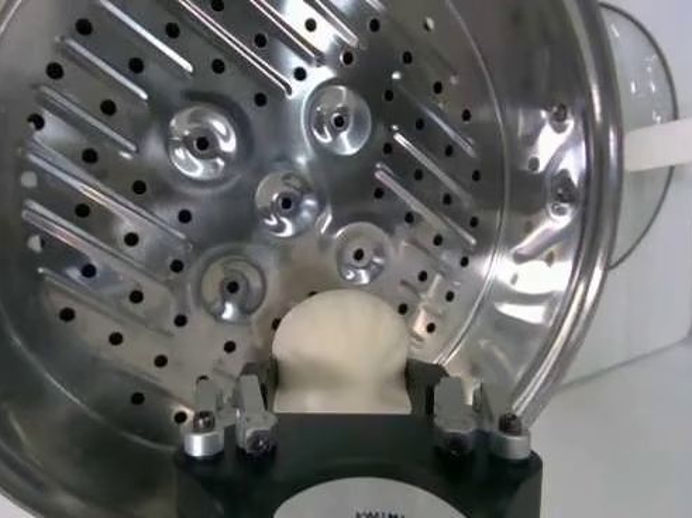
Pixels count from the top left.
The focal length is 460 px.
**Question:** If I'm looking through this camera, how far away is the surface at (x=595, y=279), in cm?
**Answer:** 23.7 centimetres.

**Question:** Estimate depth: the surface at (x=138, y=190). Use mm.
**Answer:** 213 millimetres.

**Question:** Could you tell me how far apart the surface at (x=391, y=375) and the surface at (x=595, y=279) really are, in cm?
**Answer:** 11.3 centimetres.

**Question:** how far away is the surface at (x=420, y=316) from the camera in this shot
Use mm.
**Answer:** 290 millimetres.

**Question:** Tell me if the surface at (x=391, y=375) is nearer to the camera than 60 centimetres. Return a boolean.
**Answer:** True

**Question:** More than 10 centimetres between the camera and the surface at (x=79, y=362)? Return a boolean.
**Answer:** True

